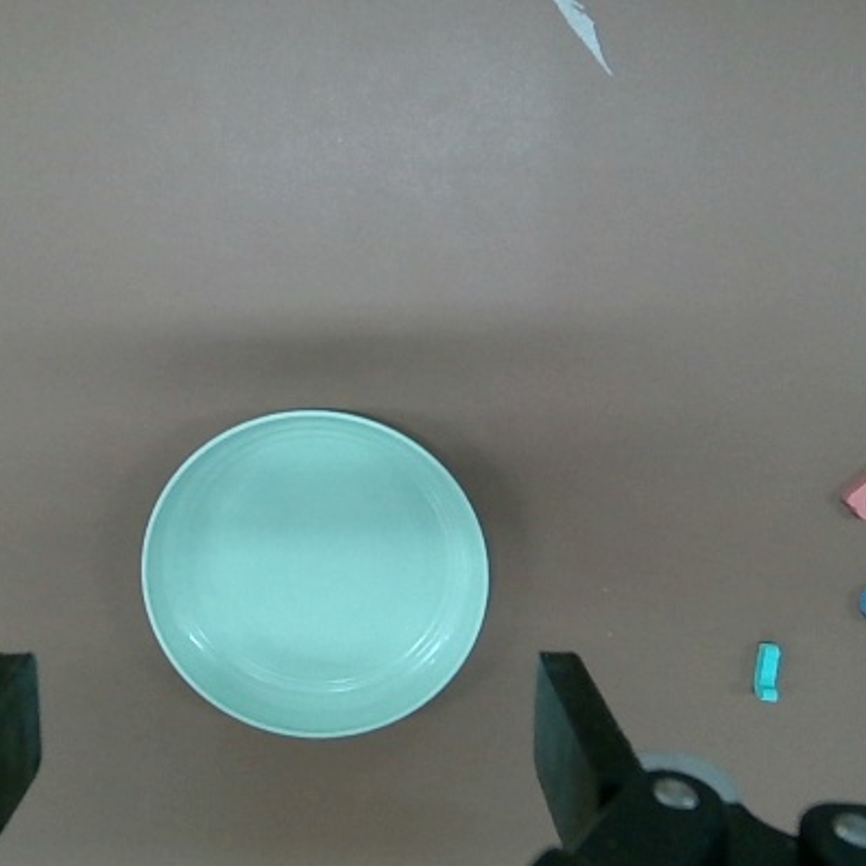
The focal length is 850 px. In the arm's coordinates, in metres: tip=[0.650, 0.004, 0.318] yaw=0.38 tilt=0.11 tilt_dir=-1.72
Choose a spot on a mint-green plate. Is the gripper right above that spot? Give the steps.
Mint-green plate: at (315, 555)
Spot straight below the gripper: (356, 356)
Gap right in the image: about -0.025 m
Gap up in the image: about -0.117 m
Image right, in the arm's axes = (cos(yaw), sin(yaw)) = (cos(0.38), sin(0.38)) = (0.929, 0.371)
Image up, in the arm's axes = (-sin(yaw), cos(yaw)) = (-0.371, 0.929)
Move = gap right * image right + gap up * image up = -0.025 * (0.929, 0.371) + (-0.117) * (-0.371, 0.929) = (0.020, -0.118) m
Target = tip + move = (0.650, 0.004) + (0.020, -0.118) = (0.670, -0.114) m
Length of the move = sqrt(0.020^2 + (-0.118)^2) = 0.120 m
Lined up (within 0.02 m)? 0.120 >= 0.02, so no
